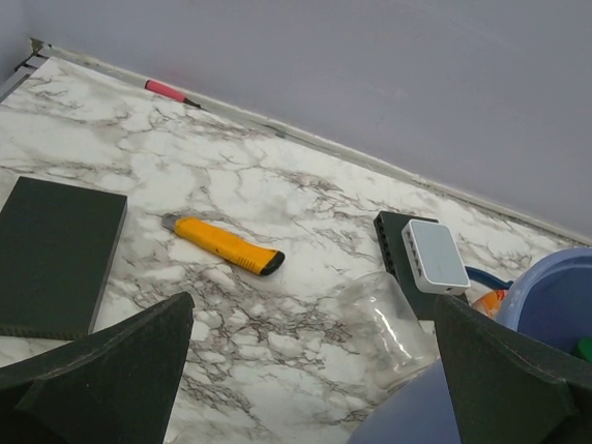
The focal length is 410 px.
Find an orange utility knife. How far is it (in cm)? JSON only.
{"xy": [225, 244], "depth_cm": 45.2}
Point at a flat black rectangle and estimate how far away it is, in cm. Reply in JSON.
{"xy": [54, 253], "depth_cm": 37.2}
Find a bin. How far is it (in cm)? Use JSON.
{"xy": [578, 299], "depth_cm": 27.0}
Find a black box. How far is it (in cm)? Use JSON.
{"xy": [395, 242], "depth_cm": 55.1}
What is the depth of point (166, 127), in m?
0.55
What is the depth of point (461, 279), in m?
0.52
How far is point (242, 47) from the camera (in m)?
0.57
